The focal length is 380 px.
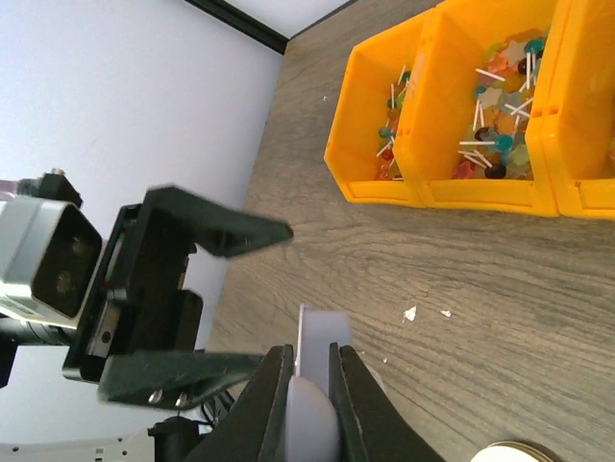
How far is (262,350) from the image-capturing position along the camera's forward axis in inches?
23.99

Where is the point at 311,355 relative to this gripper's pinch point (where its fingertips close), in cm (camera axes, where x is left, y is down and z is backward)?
(0.0, -0.4, 0.4)

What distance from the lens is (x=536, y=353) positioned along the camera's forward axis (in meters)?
0.282

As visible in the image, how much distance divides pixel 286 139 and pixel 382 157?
0.301 metres

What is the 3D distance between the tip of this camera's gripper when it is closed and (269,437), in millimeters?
40

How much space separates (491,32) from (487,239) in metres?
0.191

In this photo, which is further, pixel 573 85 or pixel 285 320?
pixel 285 320

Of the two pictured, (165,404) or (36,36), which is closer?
(165,404)

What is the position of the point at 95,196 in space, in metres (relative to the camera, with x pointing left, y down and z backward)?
(0.401, -0.065, -0.712)

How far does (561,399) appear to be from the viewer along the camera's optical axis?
26.3 centimetres

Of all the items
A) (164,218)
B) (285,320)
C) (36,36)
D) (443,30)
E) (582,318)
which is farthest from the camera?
(36,36)

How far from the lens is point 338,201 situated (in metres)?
0.532

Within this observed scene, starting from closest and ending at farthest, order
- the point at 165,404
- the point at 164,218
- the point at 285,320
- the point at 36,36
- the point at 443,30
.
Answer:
the point at 165,404, the point at 164,218, the point at 443,30, the point at 285,320, the point at 36,36

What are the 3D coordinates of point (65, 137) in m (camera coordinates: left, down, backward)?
(0.436, -0.170, -0.675)

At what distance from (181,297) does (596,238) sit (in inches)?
11.48

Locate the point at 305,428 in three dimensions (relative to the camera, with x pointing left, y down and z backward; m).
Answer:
(0.000, 0.034, -0.064)

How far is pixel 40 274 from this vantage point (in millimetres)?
146

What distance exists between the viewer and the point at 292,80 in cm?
74.8

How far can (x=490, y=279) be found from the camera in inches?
12.81

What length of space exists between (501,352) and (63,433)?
82.2cm

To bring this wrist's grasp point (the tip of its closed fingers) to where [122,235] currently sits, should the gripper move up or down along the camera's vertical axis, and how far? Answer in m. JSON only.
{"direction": "up", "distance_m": 0.032}

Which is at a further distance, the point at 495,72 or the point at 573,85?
the point at 495,72

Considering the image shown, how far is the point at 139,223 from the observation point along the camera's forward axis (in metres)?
0.209

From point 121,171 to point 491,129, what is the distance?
0.660 metres

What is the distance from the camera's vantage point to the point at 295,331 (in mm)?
547

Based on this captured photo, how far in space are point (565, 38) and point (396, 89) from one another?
0.768 ft

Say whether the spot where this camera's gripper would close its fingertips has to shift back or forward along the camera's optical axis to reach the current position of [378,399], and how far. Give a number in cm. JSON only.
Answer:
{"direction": "back", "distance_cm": 3.0}
